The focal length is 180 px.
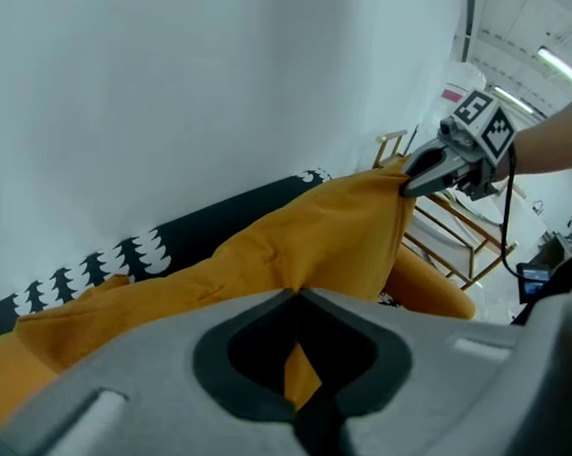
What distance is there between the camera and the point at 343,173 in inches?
28.09

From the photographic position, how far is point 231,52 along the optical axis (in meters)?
0.181

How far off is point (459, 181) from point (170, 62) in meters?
0.433

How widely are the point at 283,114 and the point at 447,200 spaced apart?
2.212ft

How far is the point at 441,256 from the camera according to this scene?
2.149 ft

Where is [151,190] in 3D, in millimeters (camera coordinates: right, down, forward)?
(-214, -53, 242)

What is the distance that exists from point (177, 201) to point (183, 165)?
0.068 meters

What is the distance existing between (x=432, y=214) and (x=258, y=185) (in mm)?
1109

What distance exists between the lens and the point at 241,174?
0.357 m

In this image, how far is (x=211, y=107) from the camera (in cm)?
22.6

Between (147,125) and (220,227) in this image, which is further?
(220,227)

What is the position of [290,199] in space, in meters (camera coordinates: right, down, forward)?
(0.010, -0.070, 0.426)

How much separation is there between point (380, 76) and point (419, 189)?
1.827 feet

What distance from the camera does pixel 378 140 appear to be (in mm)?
564

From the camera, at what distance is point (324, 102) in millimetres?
373

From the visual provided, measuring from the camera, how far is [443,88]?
62.0 cm

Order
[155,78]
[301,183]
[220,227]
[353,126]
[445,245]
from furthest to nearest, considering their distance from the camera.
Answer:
[445,245]
[353,126]
[301,183]
[220,227]
[155,78]

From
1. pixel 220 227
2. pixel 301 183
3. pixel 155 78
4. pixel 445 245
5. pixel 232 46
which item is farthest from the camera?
pixel 445 245

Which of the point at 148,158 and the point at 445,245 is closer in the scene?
the point at 148,158

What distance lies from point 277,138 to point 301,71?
0.152 m

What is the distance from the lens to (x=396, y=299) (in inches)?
19.87

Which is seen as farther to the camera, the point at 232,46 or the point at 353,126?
the point at 353,126

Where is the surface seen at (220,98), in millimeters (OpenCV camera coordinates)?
(-106, -199, 225)
